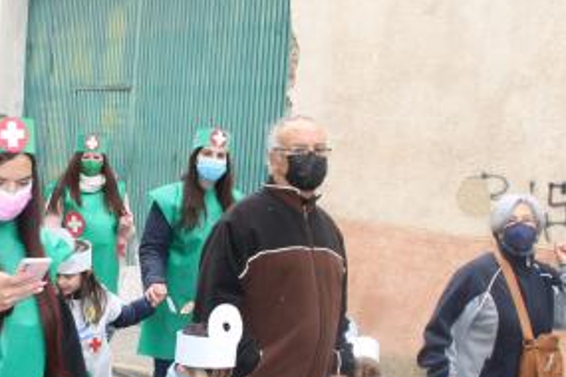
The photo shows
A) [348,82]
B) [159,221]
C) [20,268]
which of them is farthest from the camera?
[348,82]

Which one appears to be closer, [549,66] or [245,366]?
[245,366]

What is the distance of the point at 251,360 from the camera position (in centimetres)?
371

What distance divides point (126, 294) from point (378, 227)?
3499 mm

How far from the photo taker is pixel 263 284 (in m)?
3.90

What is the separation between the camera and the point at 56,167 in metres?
14.1

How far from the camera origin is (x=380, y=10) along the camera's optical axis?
30.1 feet

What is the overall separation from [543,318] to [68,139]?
10027mm

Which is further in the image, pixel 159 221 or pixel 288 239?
pixel 159 221

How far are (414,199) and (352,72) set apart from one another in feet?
4.32

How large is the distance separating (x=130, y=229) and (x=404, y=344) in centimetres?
290

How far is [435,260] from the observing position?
28.3 feet

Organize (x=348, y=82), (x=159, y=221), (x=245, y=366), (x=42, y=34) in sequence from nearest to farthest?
(x=245, y=366) < (x=159, y=221) < (x=348, y=82) < (x=42, y=34)

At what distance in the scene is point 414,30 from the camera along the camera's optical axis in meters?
8.88

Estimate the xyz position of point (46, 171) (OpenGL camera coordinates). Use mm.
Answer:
(-3267, 241, -14323)

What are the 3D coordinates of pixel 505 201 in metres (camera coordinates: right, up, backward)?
(0.96, -0.06, -4.69)

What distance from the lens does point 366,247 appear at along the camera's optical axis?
9194 mm

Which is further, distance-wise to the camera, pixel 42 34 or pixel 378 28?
pixel 42 34

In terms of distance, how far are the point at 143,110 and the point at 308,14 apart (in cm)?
322

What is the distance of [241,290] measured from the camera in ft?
12.9

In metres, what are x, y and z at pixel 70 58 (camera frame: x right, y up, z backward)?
(-2.82, 1.73, -13.84)

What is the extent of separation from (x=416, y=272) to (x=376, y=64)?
1.83 metres

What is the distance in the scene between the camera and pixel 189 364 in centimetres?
340
